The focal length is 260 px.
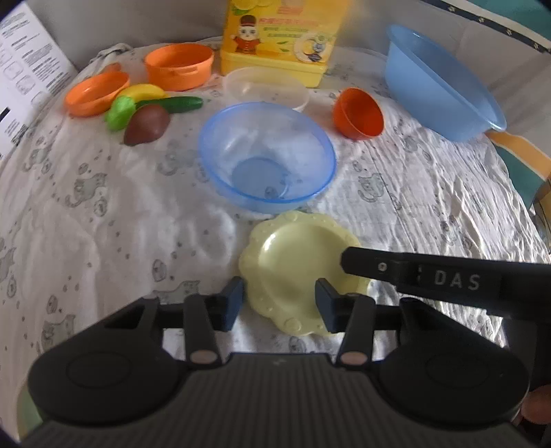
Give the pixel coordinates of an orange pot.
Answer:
[179, 65]

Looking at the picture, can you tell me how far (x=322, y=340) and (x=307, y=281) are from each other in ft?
0.148

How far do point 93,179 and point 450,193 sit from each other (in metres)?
0.407

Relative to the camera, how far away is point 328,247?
19.8 cm

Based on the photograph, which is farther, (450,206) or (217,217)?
(450,206)

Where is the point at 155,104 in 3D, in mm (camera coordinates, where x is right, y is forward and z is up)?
(-126, 220, 119)

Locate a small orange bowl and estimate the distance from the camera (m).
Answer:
(358, 112), 0.281 m

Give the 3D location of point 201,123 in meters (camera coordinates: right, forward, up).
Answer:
(-0.080, 0.247, 0.102)

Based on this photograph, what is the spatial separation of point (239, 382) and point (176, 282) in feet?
0.411

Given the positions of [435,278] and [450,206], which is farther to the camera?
[450,206]

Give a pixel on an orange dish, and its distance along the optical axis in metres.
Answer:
[96, 91], 0.246 metres

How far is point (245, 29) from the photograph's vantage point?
25.0cm

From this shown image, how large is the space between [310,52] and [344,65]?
12.4 centimetres

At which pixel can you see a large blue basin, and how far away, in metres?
(440, 82), 0.258 metres

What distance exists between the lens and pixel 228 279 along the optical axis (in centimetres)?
16.8

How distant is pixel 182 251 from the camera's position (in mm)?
174

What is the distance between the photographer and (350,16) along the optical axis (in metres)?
0.353

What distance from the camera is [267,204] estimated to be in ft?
0.559

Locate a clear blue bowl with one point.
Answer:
[267,155]

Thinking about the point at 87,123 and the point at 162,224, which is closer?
the point at 162,224

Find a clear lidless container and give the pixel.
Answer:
(265,86)

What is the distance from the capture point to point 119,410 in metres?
0.035

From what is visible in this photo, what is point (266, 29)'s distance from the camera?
9.82 inches
